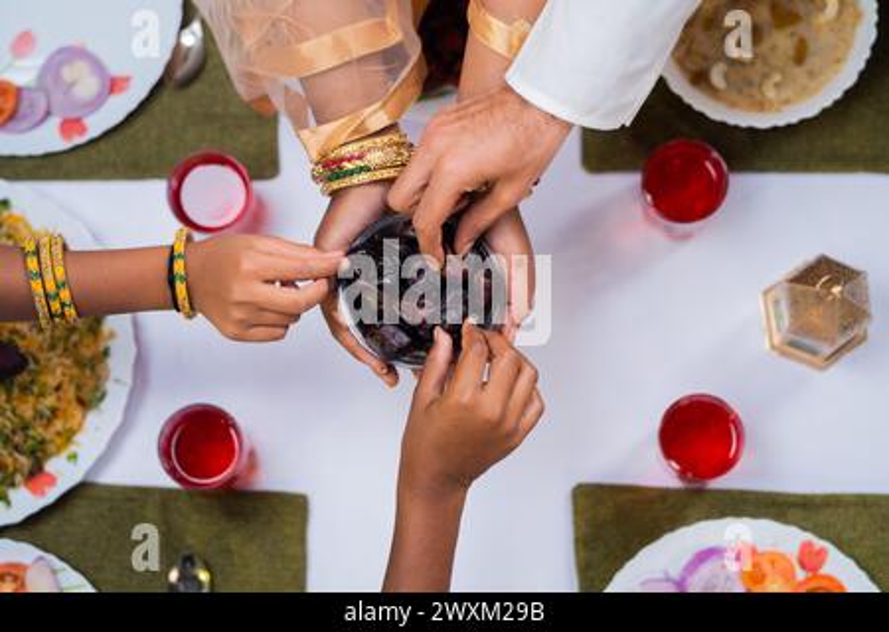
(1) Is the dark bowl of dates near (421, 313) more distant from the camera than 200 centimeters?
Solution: no
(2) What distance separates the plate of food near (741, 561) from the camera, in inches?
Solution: Approximately 44.1 inches.
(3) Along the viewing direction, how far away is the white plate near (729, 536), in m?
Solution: 1.126 meters.
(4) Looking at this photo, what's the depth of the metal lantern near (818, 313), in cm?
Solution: That's 111.7 centimeters.
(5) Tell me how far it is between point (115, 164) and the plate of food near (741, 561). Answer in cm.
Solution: approx 63.0 centimeters
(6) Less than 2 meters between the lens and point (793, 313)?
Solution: yes
